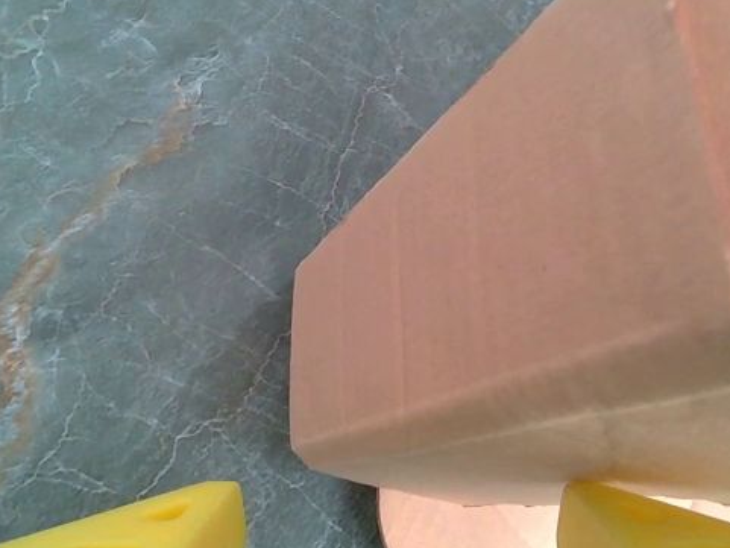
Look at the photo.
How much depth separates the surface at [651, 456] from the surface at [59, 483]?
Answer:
4.5 cm
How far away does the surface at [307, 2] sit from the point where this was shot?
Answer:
19.0 cm
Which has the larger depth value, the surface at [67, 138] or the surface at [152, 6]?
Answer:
the surface at [152, 6]
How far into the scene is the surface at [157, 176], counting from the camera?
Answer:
14.8 cm
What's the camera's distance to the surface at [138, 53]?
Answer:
15.7 cm
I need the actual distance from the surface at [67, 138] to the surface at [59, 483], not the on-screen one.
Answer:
7.6 cm
